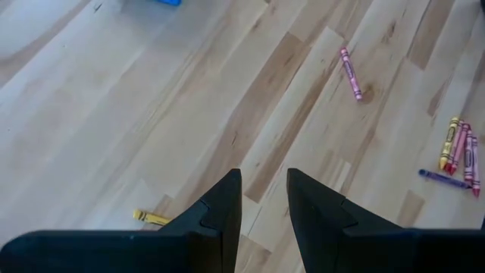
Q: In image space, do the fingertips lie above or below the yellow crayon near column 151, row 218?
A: above
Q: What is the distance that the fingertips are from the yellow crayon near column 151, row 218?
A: 208 millimetres
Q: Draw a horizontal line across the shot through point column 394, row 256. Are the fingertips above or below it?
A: above
